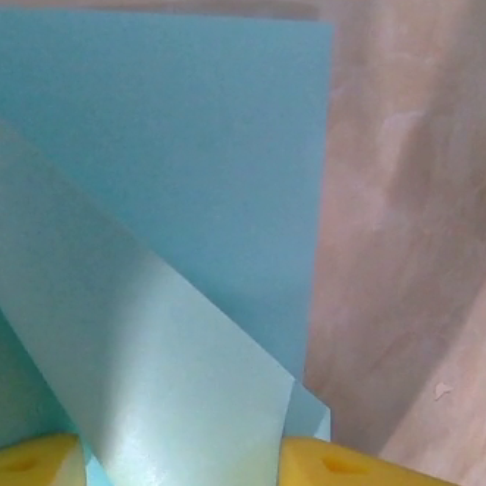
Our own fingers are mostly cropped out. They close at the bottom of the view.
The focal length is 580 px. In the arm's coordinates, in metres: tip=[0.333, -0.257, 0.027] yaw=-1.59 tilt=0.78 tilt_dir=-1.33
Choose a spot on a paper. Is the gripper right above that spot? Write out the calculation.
Paper: at (176, 401)
Spot straight below the gripper: (180, 463)
Gap right in the image ≈ -0.006 m
Gap up in the image ≈ 0.016 m
Image right, in the arm's axes = (cos(yaw), sin(yaw)) = (cos(-1.59), sin(-1.59)) = (-0.019, -1.000)
Image up, in the arm's axes = (-sin(yaw), cos(yaw)) = (1.000, -0.019)
Move = gap right × image right + gap up × image up = -0.006 × (-0.019, -1.000) + 0.016 × (1.000, -0.019) = (0.016, 0.006) m
New position = tip + move = (0.333, -0.257) + (0.016, 0.006) = (0.349, -0.251) m
Length of the move = √(0.016² + 0.006²) = 0.017 m
Lined up (within 0.02 m)? 0.017 < 0.02, so yes
